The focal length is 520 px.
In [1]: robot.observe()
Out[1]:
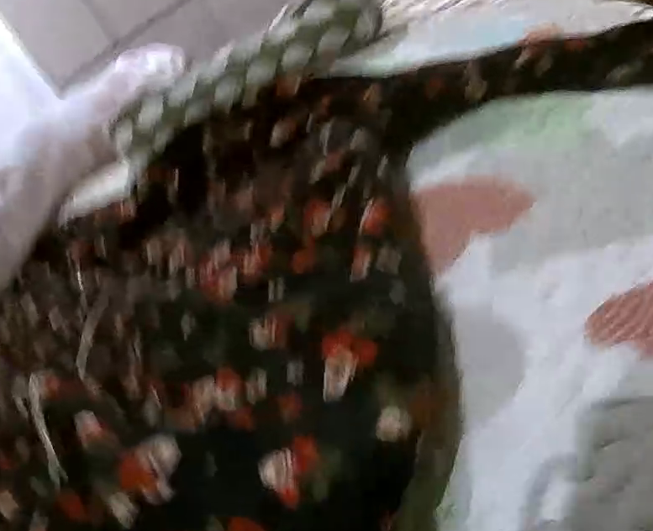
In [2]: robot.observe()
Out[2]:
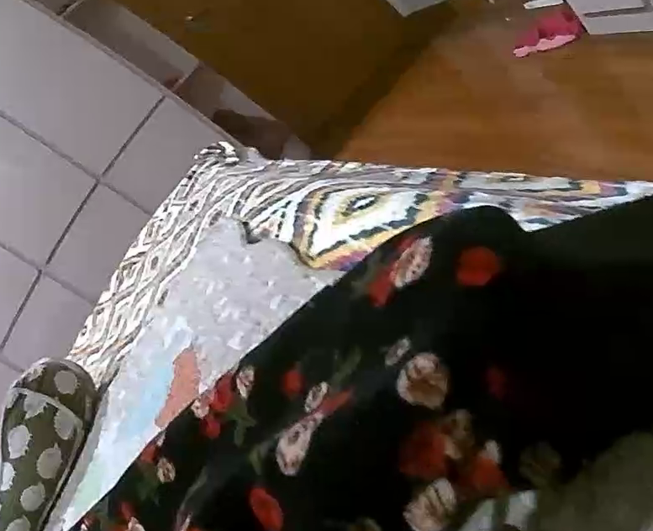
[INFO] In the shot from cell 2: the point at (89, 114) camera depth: 187.8cm
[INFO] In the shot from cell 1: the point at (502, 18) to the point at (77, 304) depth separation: 15.3cm
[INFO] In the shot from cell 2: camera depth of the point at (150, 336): 56.9cm
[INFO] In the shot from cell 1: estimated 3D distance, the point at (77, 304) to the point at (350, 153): 29.5cm
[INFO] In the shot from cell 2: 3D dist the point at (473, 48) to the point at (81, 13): 191.2cm
